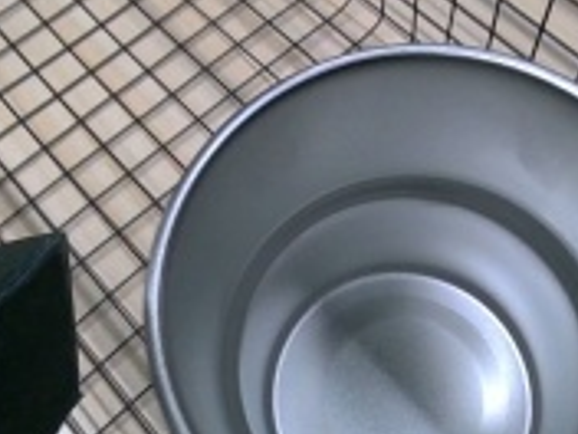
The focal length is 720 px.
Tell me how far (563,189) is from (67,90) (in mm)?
157

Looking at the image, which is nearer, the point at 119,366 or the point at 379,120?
the point at 379,120

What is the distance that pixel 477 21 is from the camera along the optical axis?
0.677 feet

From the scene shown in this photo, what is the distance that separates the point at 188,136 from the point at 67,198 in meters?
0.038

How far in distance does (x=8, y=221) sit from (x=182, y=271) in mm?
118

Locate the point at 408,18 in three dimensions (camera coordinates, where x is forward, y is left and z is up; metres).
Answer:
(0.223, -0.038, 0.063)

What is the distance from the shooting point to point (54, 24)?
23.3cm

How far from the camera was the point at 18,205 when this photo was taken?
0.207 meters

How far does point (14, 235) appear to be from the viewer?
7.98 inches

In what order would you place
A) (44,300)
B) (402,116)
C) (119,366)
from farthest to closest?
(119,366), (402,116), (44,300)

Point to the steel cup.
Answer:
(444, 320)

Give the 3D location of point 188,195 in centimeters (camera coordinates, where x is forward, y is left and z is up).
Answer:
(10.5, 1.4, 0.3)

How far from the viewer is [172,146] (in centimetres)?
21.0

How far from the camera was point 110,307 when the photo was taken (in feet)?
0.627

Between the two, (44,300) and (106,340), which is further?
(106,340)

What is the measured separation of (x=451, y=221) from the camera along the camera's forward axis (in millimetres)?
135

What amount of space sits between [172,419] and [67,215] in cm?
12.5

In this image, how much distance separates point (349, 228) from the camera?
0.138 meters
